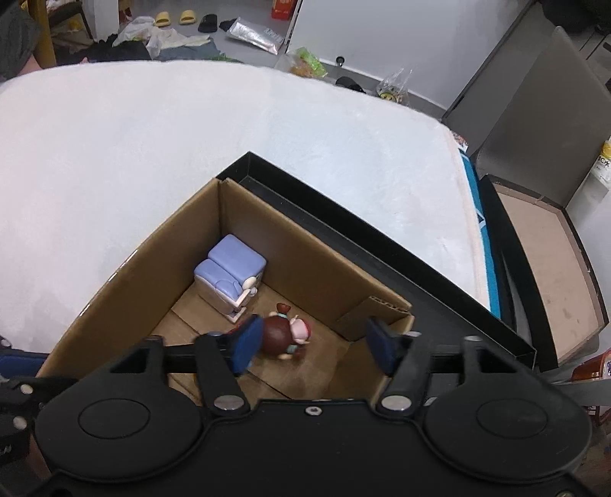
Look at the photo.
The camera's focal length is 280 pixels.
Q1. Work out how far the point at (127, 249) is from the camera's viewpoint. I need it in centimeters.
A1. 23.9 centimeters

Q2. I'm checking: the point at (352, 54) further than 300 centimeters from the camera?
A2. No

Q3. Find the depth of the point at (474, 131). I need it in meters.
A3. 1.138 meters

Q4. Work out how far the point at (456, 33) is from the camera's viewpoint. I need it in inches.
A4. 36.7 inches

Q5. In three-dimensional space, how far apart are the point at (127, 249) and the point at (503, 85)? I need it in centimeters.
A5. 145.8 centimeters

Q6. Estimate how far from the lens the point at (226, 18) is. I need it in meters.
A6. 1.359 meters

